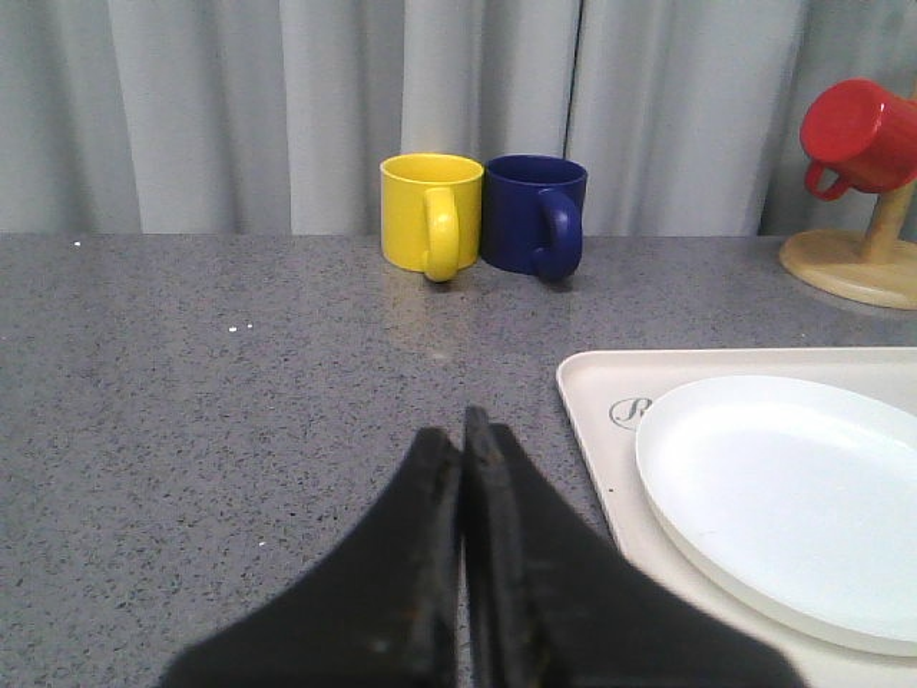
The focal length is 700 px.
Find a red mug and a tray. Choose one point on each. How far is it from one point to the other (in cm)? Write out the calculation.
Red mug: at (857, 135), depth ≈ 51.3 cm
Tray: at (609, 387), depth ≈ 44.9 cm
Difference across the image ≈ 26.1 cm
Depth difference = 51.3 - 44.9 = 6.4 cm
Distance = √(difference across the image² + depth difference²) = √(26.1² + 6.4²) = 26.9 cm
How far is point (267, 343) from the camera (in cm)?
48.7
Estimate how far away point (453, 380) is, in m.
0.45
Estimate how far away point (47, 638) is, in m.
0.28
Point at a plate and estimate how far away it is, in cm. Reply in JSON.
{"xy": [778, 479], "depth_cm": 37.5}
